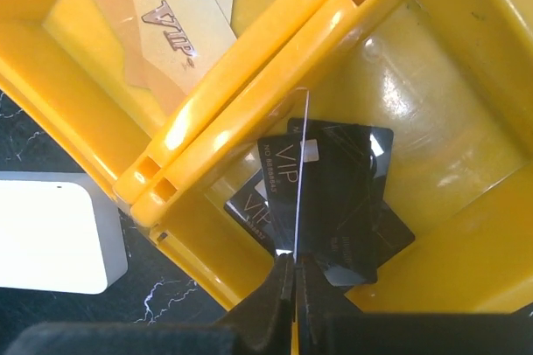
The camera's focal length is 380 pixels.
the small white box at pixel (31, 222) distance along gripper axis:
5.4 cm
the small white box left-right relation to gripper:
left
